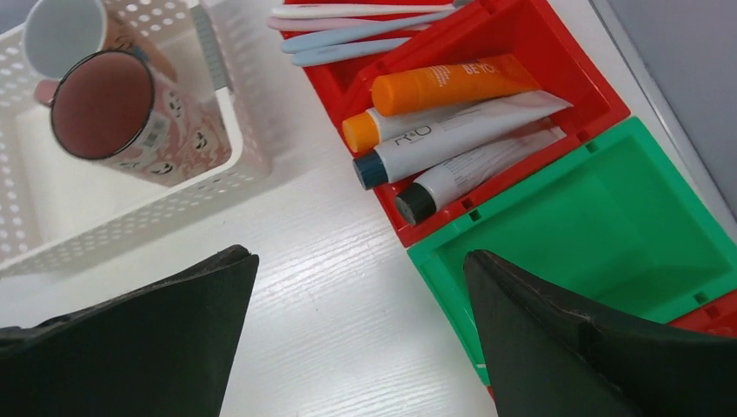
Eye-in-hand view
If the hand keeps moving straight where it points, how far until the fingertips are level with the orange tube located at (408, 91)?
(a) 38 millimetres
(b) 145 millimetres
(c) 74 millimetres
=> (b)
Please estimate how far the white basket located at (65, 216) lies ahead of the gripper tips along its pointing axis.
(a) 582 millimetres
(b) 167 millimetres
(c) 312 millimetres
=> (b)
The white tube located at (438, 141) left of the gripper?
(a) No
(b) Yes
=> (a)
Does the hand's line of travel pass the orange tube located at (408, 91) at a distance of 20 millimetres or less?
(a) No
(b) Yes
=> (a)
How far away does the white tube located at (438, 141) sit from the point where this was shot?
(a) 280 millimetres
(b) 177 millimetres
=> (a)
The white basket located at (65, 216) sideways from the fingers: how far?
(a) 324 millimetres to the left
(b) 324 millimetres to the right
=> (a)
